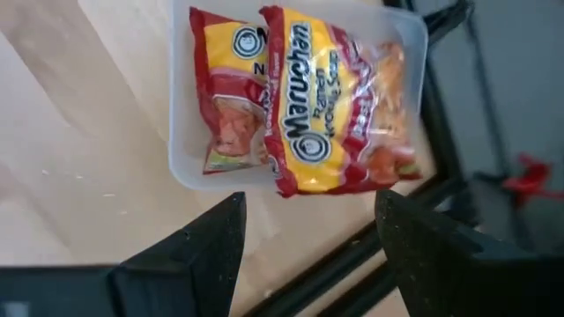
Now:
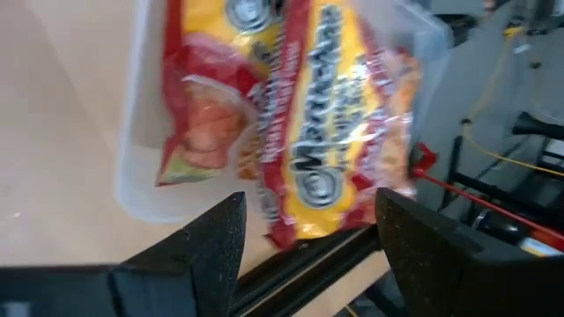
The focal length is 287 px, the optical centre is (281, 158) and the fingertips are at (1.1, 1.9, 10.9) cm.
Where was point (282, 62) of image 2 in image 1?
[269, 68]
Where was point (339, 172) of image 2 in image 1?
[329, 136]
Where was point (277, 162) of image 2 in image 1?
[274, 135]
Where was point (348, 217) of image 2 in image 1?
[346, 172]
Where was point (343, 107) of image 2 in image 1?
[323, 88]
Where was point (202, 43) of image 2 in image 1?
[220, 72]
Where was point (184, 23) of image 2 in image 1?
[208, 63]
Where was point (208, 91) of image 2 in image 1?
[229, 102]
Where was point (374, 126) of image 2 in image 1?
[356, 100]
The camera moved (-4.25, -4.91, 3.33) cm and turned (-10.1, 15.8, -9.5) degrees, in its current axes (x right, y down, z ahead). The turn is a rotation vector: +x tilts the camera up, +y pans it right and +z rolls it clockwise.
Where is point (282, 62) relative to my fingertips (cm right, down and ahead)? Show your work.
Match in image 1: (269, 68)
Lens distortion: small
With the camera's turn undone = (269, 68) rotated by (10.1, -15.8, 9.5) degrees = (205, -5)
Disparity in x = 205 - 282 = -77 px
Pixels from centre = 205 - 281 = -76 px
Depth = (focal length · move right - pixels from centre · move ahead) / disparity = (287 · (-4.25) - (-76) · 3.33) / (-77) = (-1219.75 - (-253.08)) / (-77) = -966.67 / (-77) = 12.6 cm
Right of the camera = (x - centre x) · depth / focal length = (282 - 281) · 12.6 / 287 = 0.0 cm
Down from the camera = (y - centre y) · depth / focal length = (62 - 158) · 12.6 / 287 = -4.2 cm
Offset = (right, down, depth) - fingertips = (0.0, -4.2, 12.6) - (1.1, 1.9, 10.9) = (-1.1, -6.1, 1.7) cm
Would the fingertips close on that exact spot? no
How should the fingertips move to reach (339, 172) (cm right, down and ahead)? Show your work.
Match in image 1: (329, 136)
Lens distortion: small
With the camera's turn undone = (329, 136) rotated by (10.1, -15.8, 9.5) degrees = (257, 86)
Disparity in y = 86 - 172 = -86 px
Pixels from centre = 86 - 158 = -72 px
Depth = (focal length · move down - pixels from centre · move ahead) / disparity = (287 · (-4.91) - (-72) · 3.33) / (-86) = (-1409.17 - (-239.76)) / (-86) = -1169.41 / (-86) = 13.6 cm
Right of the camera = (x - centre x) · depth / focal length = (339 - 281) · 13.6 / 287 = 2.7 cm
Down from the camera = (y - centre y) · depth / focal length = (172 - 158) · 13.6 / 287 = 0.7 cm
Offset = (right, down, depth) - fingertips = (2.7, 0.7, 13.6) - (1.1, 1.9, 10.9) = (1.6, -1.2, 2.7) cm
Would the fingertips close on that exact spot? no
